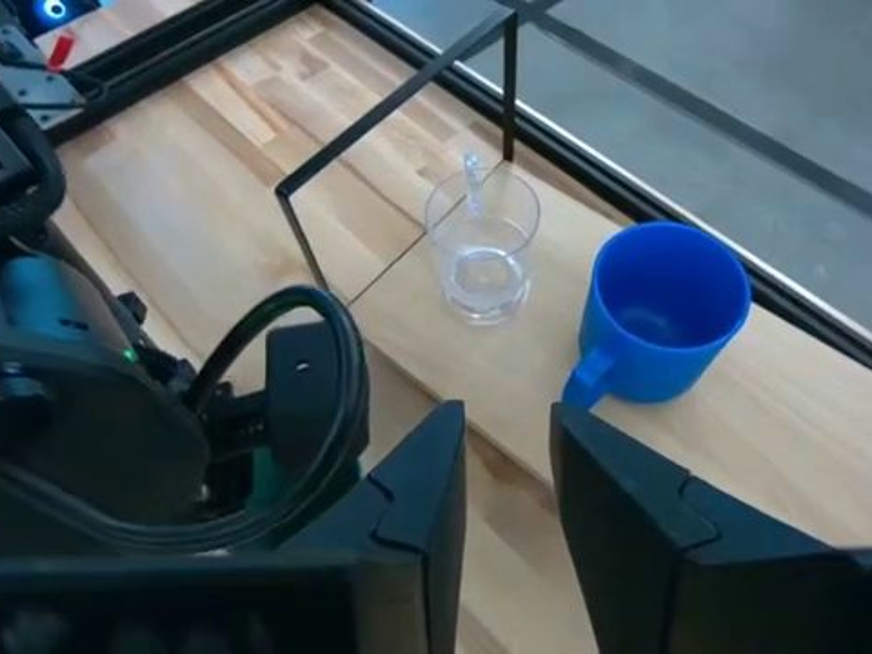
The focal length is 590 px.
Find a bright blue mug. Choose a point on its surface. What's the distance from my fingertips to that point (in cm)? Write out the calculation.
Where the fingertips would meet: pixel (523, 425), depth ~ 10.9 cm
Bright blue mug: pixel (667, 309), depth ~ 38.5 cm
Forward = object depth - fingertip depth = 38.5 - 10.9 = 27.6 cm
Right of the fingertips ~ 12.0 cm
Down from the fingertips ~ -2.8 cm
Distance = sqrt(forward**2 + right**2 + down**2) = sqrt(27.6**2 + 12.0**2 + (-2.8)**2) = 30.2 cm
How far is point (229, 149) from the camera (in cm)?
58.4
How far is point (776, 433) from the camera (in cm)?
37.8
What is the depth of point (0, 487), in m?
0.122
